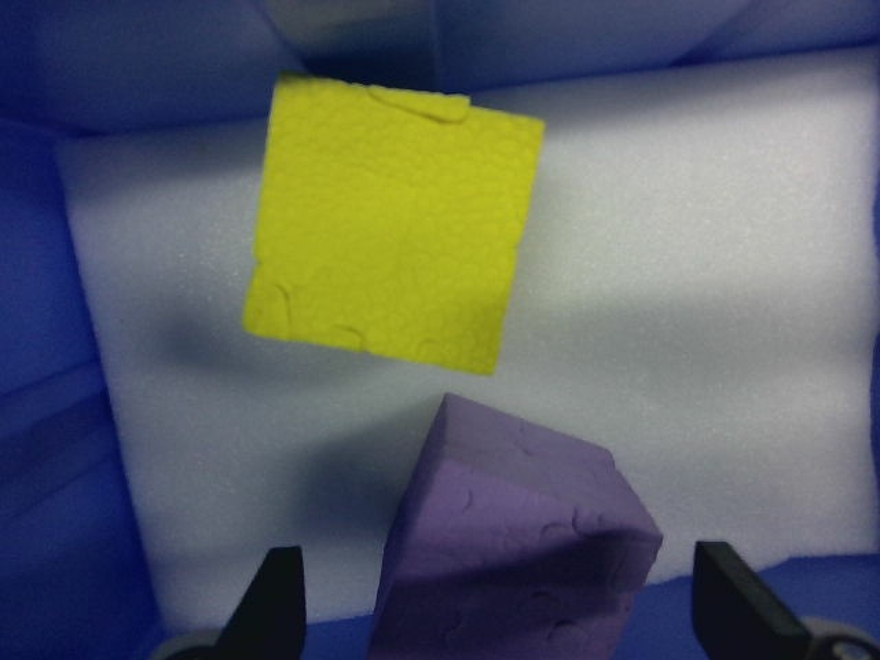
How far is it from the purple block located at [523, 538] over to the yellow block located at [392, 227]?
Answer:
roughly 3.2 inches
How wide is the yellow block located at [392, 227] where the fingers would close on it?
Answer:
roughly 2.3 inches
